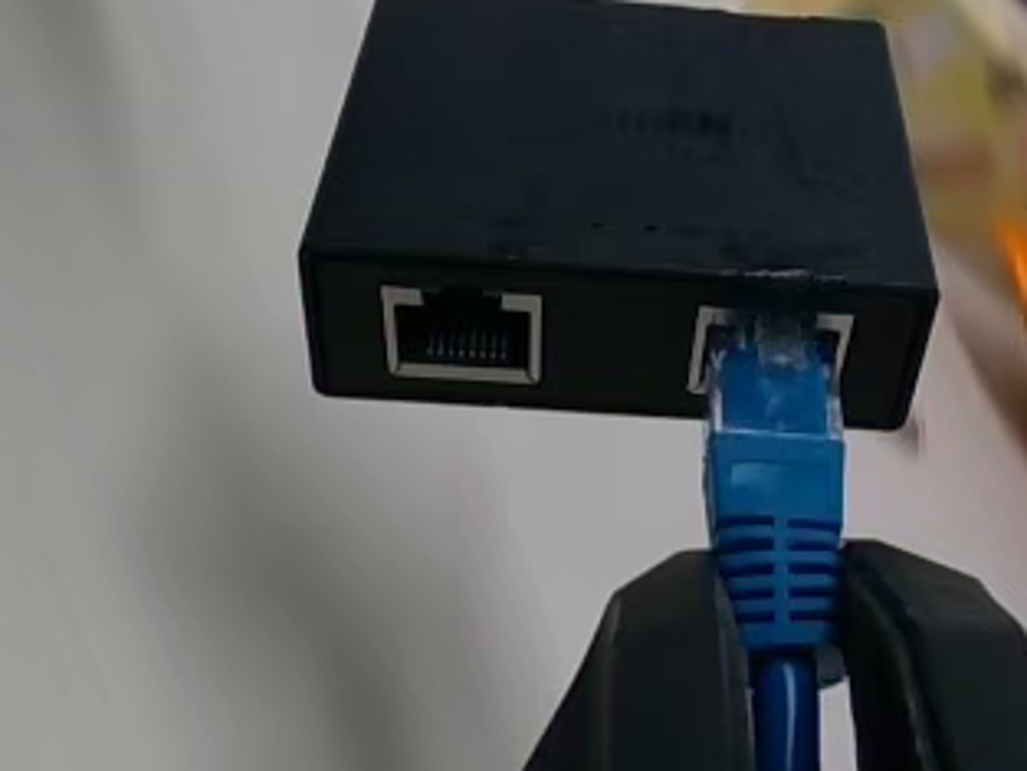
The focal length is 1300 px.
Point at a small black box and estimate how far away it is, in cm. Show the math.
Location: (569, 185)
Endpoints: (321, 188), (923, 227)
Span in pixels = √((923 - 321)² + (227 - 188)²) = 603 px
Physical span ≈ 5.3 cm
Depth = focal length × physical span / span in pixels = 1300 × 5.3 / 603 = 11.4 cm
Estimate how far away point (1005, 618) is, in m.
0.082
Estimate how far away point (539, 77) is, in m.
0.125
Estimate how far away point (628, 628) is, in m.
0.081
